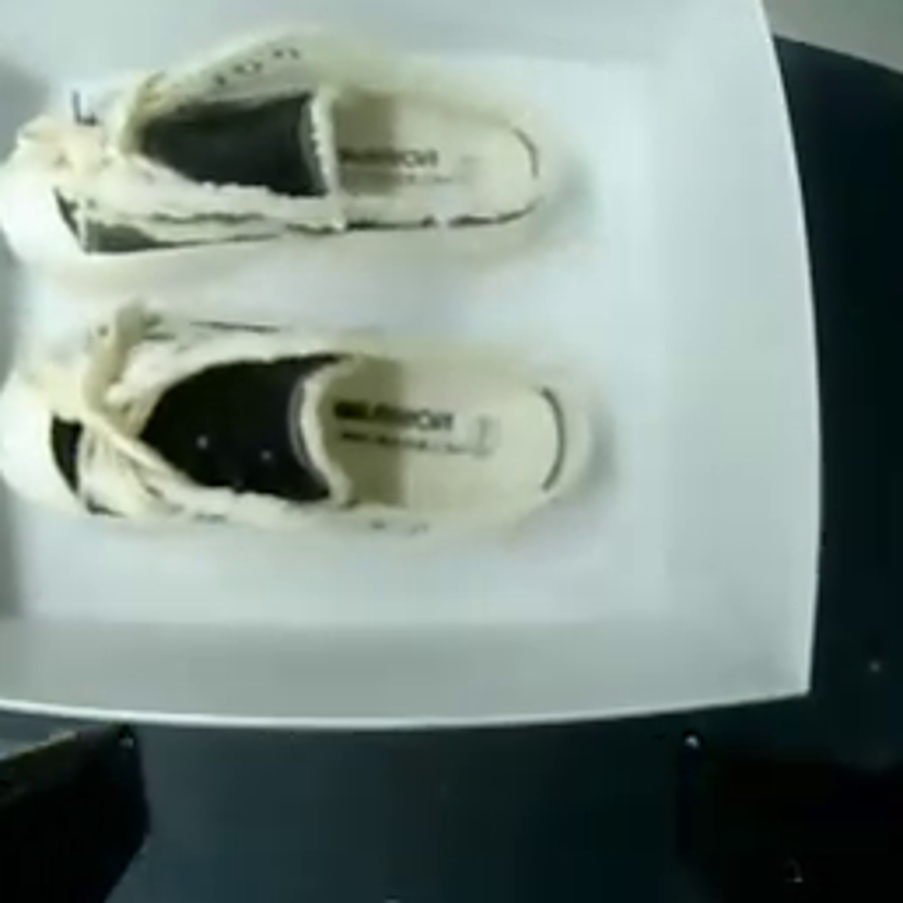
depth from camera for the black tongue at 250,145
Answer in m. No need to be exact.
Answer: 0.27 meters
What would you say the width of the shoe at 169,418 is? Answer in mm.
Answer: 72 millimeters
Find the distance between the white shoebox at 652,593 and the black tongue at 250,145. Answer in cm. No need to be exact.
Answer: 27 centimeters
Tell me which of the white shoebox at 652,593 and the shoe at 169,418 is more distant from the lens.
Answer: the white shoebox
